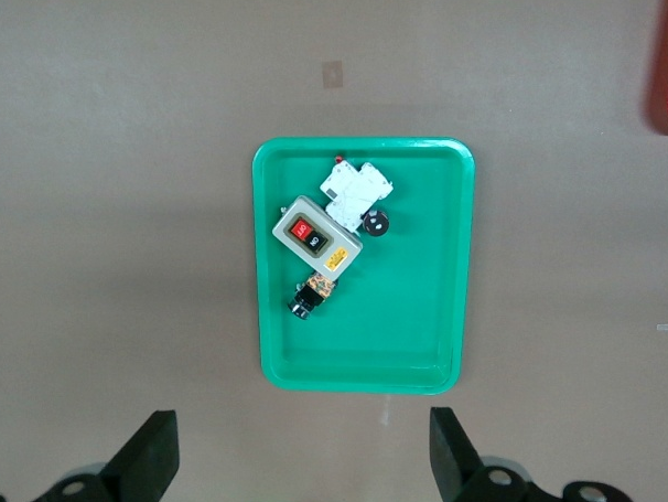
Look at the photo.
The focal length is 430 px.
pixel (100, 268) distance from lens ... 58.8 cm.
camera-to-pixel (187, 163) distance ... 54.6 cm.
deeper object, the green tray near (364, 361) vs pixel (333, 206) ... The green tray near (364, 361).
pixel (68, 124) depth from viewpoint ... 54.5 cm.
